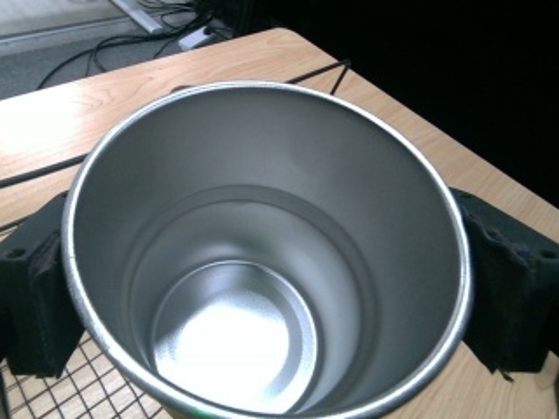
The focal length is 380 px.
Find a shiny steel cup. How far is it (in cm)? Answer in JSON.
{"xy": [266, 252], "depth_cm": 12.9}
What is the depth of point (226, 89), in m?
0.090
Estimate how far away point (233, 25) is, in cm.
180.0
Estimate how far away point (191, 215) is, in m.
0.112
